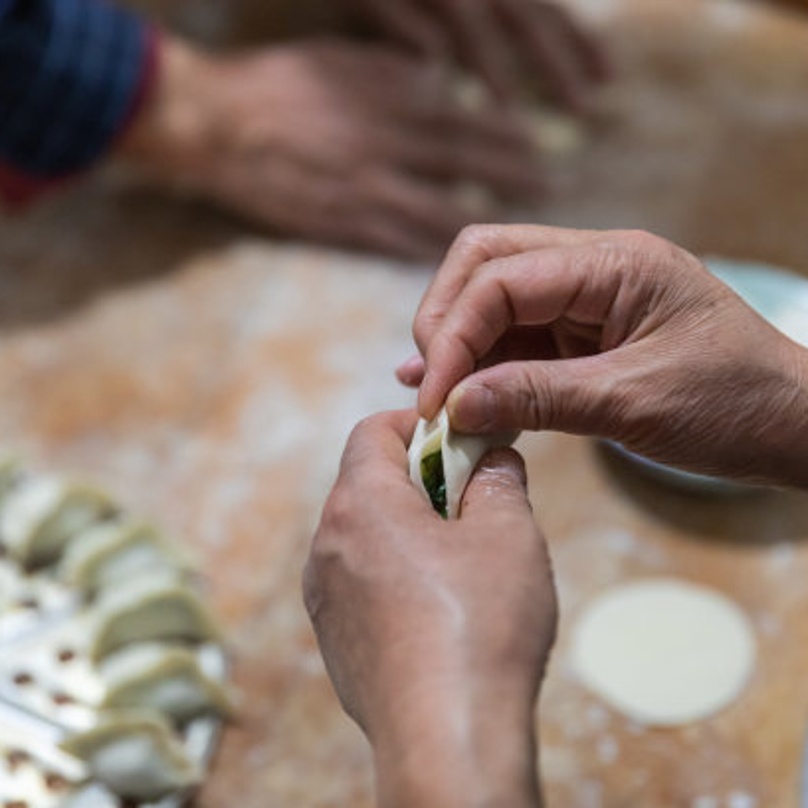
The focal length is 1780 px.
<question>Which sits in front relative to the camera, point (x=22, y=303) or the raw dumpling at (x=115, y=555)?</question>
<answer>the raw dumpling at (x=115, y=555)</answer>
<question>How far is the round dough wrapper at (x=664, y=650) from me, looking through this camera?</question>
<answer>approximately 78.3 centimeters</answer>
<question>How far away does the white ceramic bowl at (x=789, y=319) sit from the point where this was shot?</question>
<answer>approximately 86.4 centimeters</answer>
